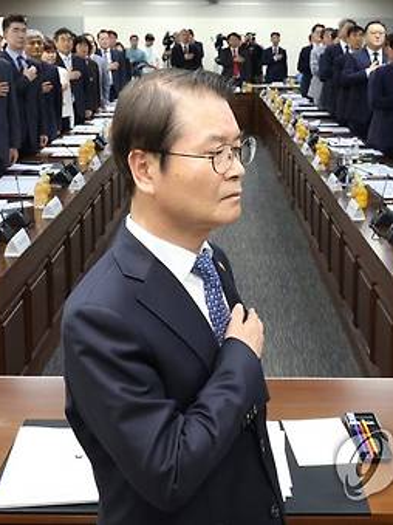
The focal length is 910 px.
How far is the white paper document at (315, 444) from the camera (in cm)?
173.6
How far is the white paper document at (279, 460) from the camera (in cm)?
166.9
